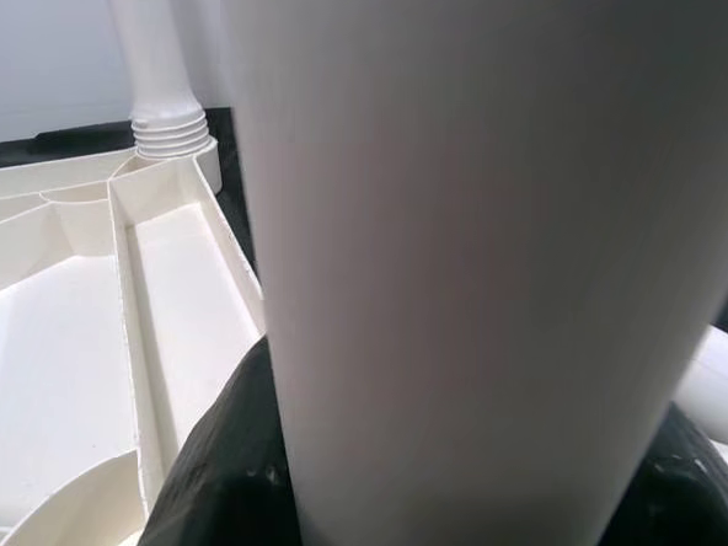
<question>distance from the spot at pixel column 251, row 429 to the spot at pixel column 451, row 278? Report lengths in cm.</question>
<answer>3.2</answer>
<question>depth from camera for the spot at pixel column 451, row 278
Report lengths in cm.</question>
<answer>4.5</answer>
<question>Do you think the spot at pixel column 492, row 112 or the spot at pixel column 132, row 159 is closer to the camera?</question>
<answer>spot at pixel column 492, row 112</answer>
